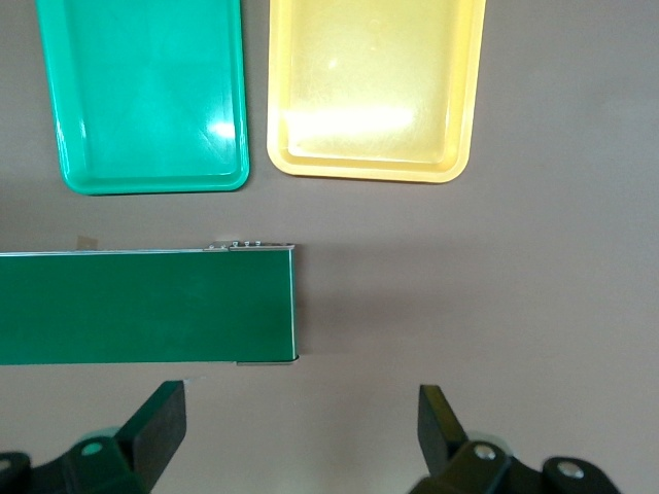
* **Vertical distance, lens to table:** 564 millimetres.
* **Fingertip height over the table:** 414 millimetres.
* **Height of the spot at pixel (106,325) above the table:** 71 millimetres.
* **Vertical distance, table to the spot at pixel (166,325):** 70 millimetres.
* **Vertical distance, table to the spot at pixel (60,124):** 24 millimetres.
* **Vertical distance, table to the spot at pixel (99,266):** 70 millimetres.
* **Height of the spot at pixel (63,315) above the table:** 71 millimetres.
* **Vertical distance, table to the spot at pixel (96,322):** 71 millimetres.
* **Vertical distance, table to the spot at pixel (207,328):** 70 millimetres.
